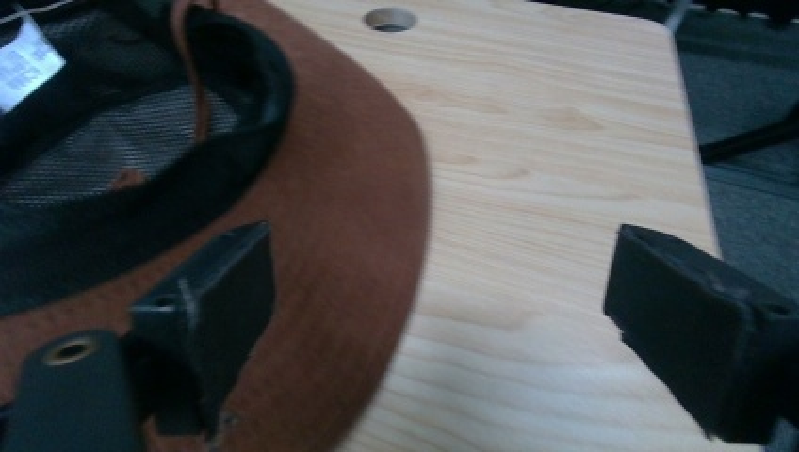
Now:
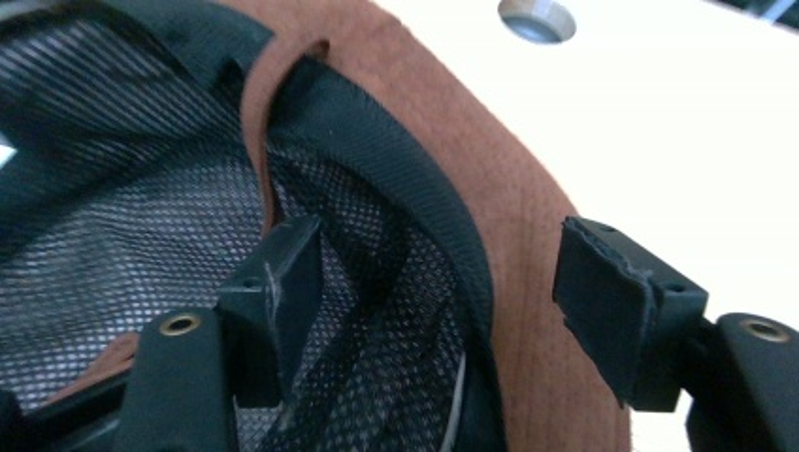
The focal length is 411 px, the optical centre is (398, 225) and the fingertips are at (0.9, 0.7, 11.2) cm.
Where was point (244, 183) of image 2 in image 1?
[190, 96]
